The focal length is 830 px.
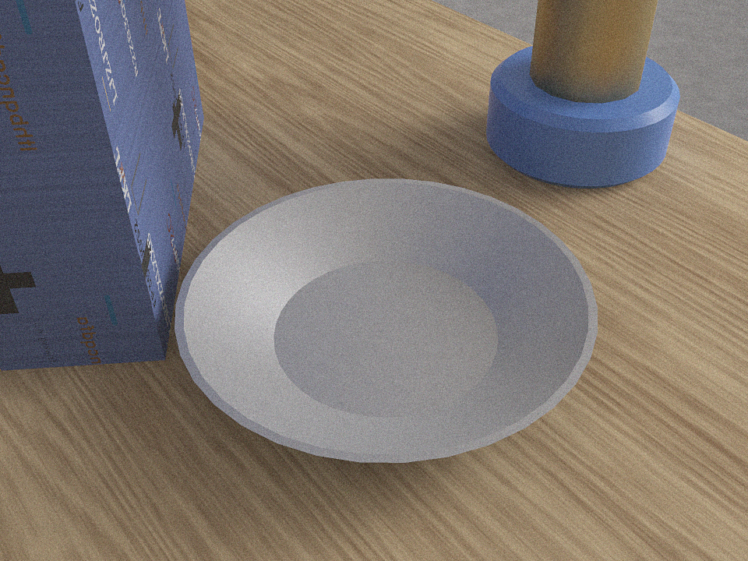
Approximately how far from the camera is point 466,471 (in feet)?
0.839

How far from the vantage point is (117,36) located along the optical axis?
0.824 ft

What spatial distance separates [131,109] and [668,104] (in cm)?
22.7

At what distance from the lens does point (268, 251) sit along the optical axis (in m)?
0.318

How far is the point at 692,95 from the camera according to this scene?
2.288m

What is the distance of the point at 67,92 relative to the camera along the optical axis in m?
0.225

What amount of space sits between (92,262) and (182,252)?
7.9cm

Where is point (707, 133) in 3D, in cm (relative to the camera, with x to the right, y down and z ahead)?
(16.3, -7.2, 40.7)

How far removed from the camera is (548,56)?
0.358 metres

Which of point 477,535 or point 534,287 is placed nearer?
point 477,535

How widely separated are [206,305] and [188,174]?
9.7 centimetres

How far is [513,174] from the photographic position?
0.381 meters

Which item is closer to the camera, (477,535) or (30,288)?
(477,535)

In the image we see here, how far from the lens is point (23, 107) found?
0.227 m

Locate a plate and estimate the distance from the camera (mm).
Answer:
(386, 320), 302 mm

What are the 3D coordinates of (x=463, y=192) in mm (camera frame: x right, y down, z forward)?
(36, -35, 332)

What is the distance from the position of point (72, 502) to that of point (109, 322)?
0.061 meters

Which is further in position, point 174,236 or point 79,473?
point 174,236
